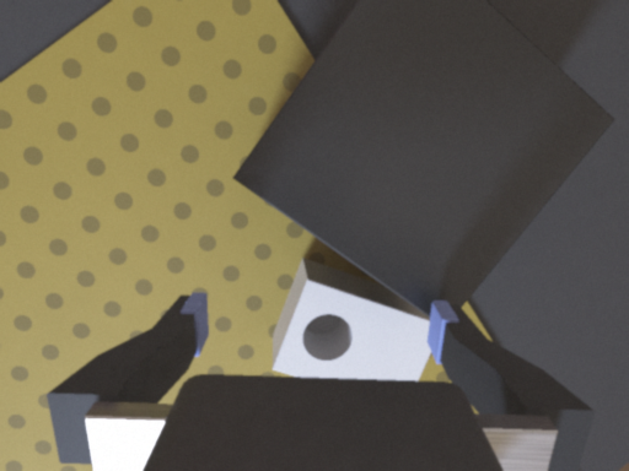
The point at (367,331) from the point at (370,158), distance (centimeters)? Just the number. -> 8.6
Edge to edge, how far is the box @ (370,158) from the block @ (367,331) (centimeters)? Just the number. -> 0.5
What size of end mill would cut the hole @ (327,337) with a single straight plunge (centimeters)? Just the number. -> 2.4
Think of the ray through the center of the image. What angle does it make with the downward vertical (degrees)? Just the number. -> 13
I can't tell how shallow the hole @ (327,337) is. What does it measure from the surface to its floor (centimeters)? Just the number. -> 3.1
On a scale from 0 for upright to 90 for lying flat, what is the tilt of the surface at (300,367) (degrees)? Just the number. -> 90
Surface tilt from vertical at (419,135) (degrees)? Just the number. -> 90
